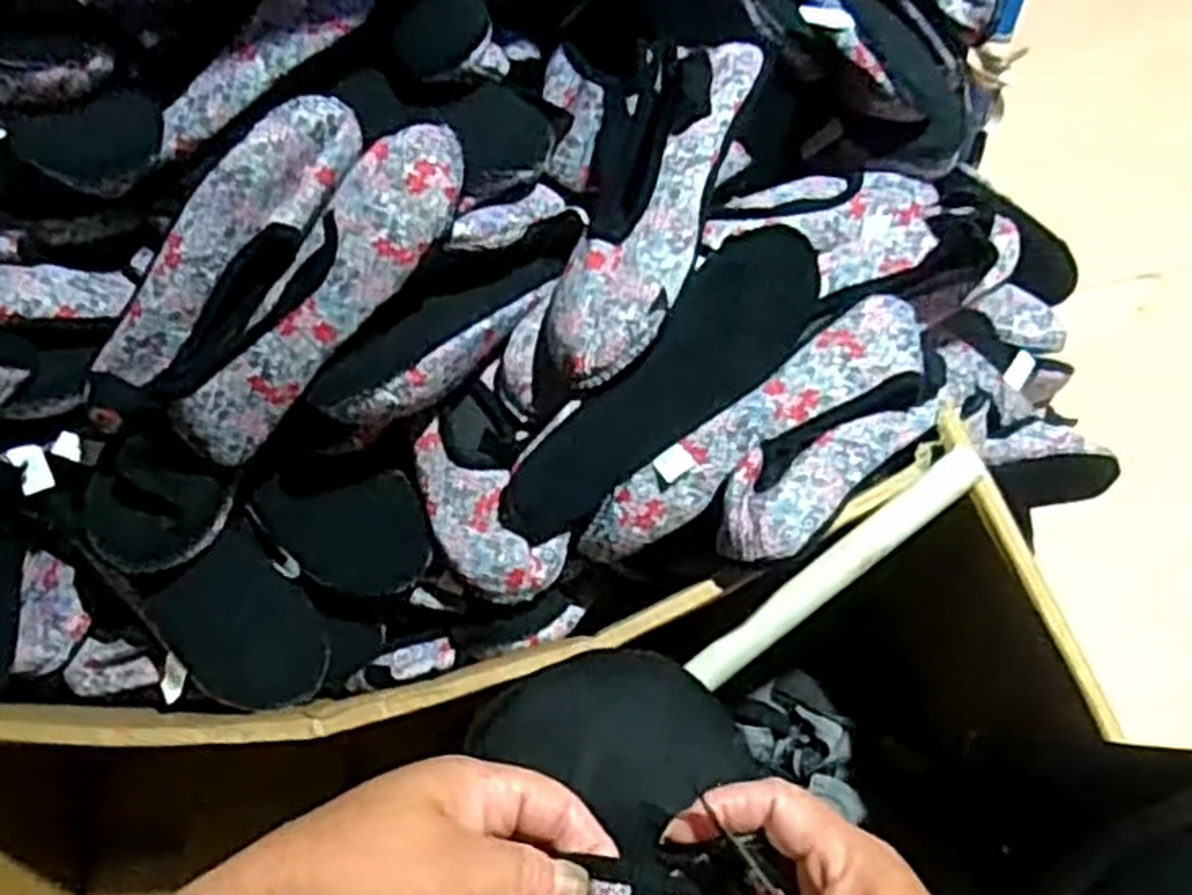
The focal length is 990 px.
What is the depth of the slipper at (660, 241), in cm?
64.7
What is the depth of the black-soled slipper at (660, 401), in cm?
67.0
